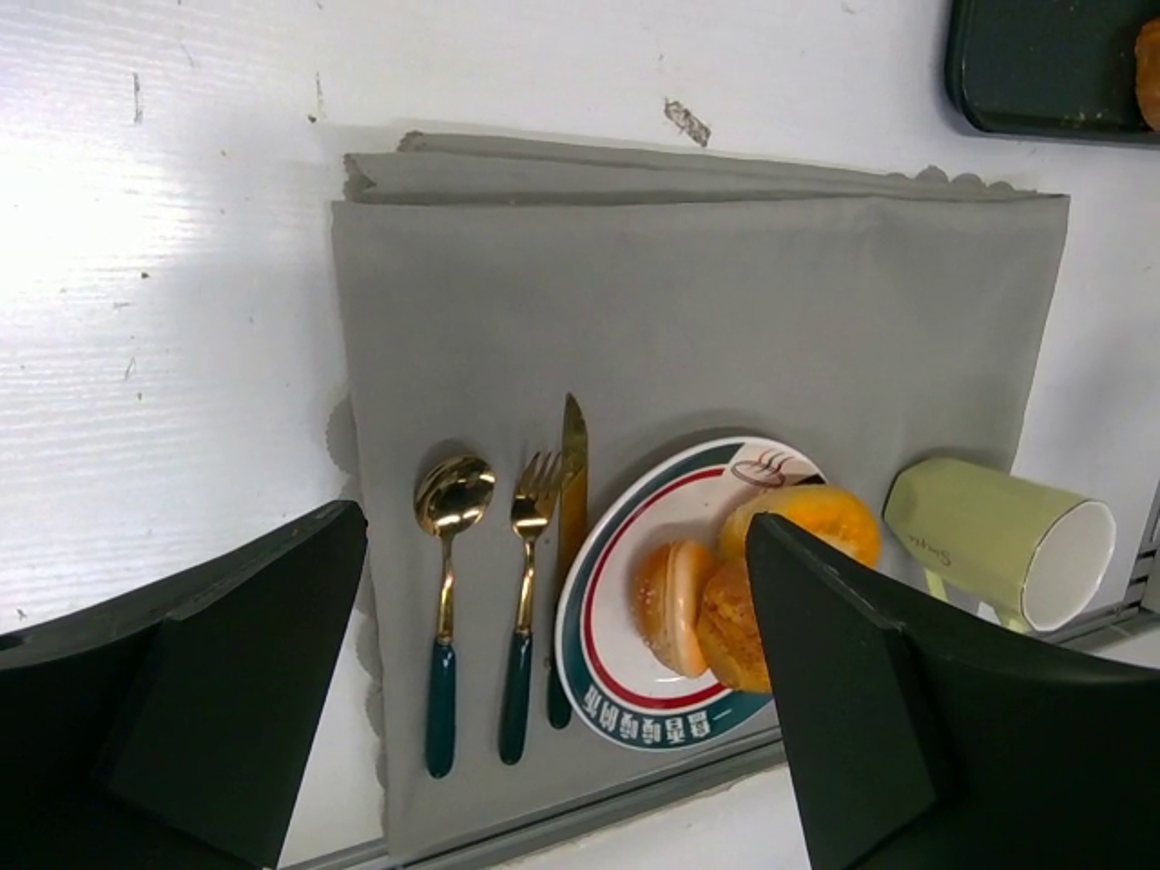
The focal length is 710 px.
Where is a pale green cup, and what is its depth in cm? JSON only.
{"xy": [1024, 544], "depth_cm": 39.1}
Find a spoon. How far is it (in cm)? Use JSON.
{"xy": [454, 497], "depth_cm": 33.1}
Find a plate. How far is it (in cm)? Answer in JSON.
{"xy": [646, 707], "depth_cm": 42.6}
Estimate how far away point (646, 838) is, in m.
0.48
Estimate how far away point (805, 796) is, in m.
0.12
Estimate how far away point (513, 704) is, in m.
0.39
